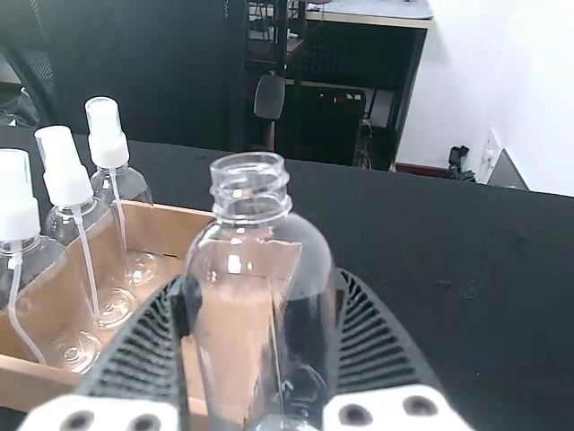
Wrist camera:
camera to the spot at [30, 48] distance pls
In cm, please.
72.9 cm
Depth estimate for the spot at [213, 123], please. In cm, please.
81.5 cm
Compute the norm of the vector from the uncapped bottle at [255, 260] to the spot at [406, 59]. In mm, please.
1714 mm
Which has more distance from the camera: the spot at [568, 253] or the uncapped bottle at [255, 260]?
the spot at [568, 253]
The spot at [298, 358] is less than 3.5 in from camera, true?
no
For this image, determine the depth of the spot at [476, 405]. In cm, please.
25.1 cm
